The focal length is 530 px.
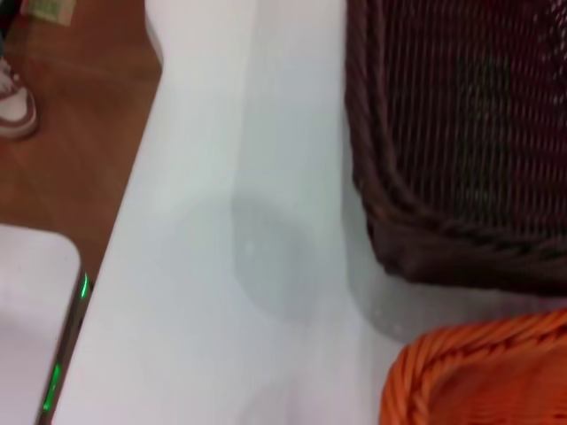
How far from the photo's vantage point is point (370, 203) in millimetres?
201

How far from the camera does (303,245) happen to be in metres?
0.289

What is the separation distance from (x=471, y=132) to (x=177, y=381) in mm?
228

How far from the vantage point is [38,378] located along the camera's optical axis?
0.738 m

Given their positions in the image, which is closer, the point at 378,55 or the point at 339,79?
the point at 378,55

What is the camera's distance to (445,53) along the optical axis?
0.362 metres

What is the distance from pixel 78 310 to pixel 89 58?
0.609 metres

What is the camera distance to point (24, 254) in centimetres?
80.2

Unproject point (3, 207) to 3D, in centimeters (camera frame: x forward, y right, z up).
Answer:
(99.9, -52.8, 1.1)

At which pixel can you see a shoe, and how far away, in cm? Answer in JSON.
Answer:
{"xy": [13, 105], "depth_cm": 104.7}

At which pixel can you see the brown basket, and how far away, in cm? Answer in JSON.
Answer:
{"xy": [461, 132], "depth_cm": 33.6}

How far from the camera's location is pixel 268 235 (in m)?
0.287

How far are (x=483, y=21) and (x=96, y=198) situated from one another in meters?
0.837

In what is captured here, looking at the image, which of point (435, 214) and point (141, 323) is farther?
point (141, 323)

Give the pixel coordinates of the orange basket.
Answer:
(478, 375)

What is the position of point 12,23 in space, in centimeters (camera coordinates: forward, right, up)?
(116.9, -59.8, 41.2)

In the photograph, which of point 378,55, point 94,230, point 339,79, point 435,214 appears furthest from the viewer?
point 94,230

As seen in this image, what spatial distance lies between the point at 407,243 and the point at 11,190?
98.8cm

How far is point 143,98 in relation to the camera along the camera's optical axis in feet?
3.803

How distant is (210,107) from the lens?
31.4 cm
